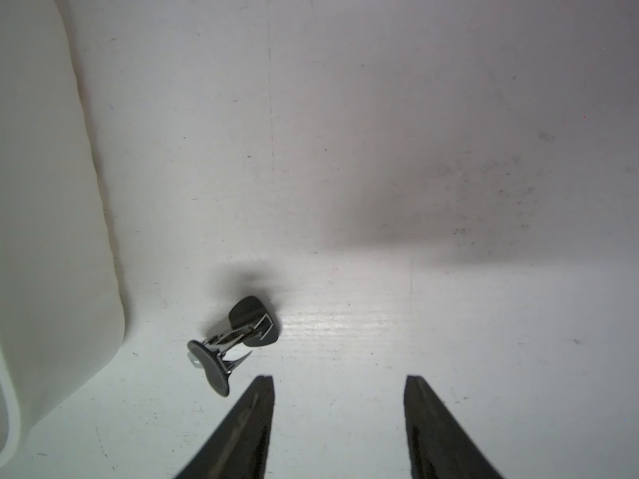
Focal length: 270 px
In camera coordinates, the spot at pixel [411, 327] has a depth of 5.6 inches.
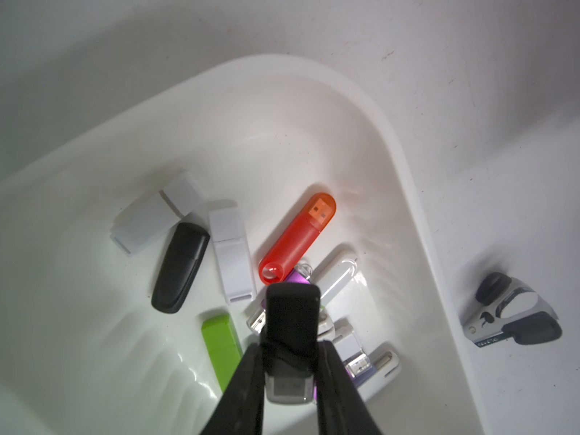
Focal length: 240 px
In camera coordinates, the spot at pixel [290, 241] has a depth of 5.8 inches.
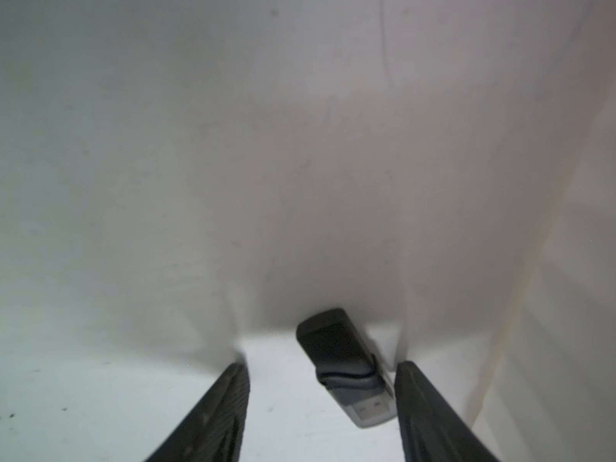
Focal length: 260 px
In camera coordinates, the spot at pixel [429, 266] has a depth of 3.1 inches.
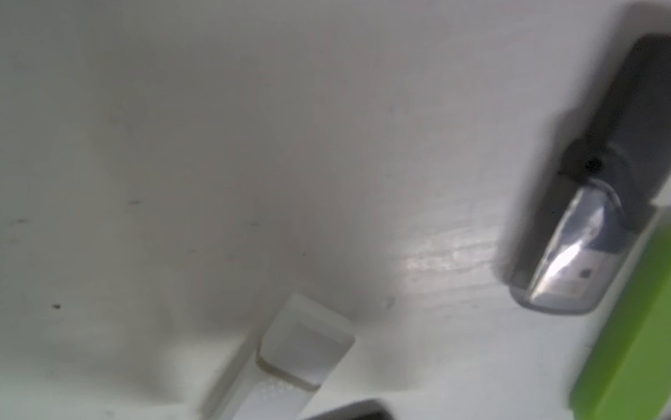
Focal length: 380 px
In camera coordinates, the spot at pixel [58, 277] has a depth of 3.3 inches.
